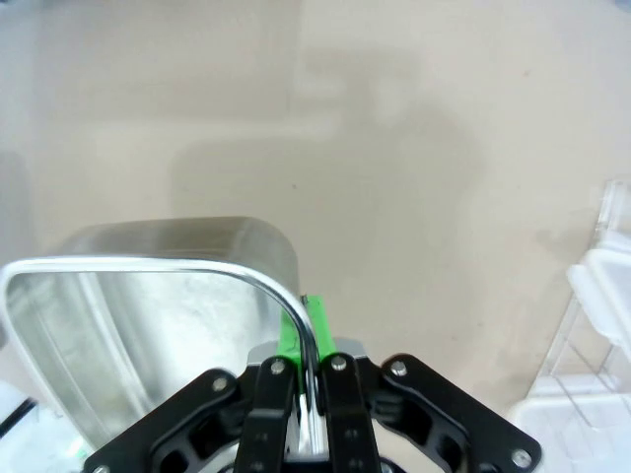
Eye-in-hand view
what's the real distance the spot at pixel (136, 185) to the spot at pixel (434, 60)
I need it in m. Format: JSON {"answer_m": 0.258}
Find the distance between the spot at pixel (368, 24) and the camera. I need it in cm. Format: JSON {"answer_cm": 21.7}
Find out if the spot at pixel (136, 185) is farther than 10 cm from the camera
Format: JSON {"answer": true}
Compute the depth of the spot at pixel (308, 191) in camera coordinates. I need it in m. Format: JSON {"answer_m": 0.266}
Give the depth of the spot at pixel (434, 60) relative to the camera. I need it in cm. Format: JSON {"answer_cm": 22.1}
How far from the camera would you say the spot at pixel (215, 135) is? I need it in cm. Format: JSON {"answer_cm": 25.8}
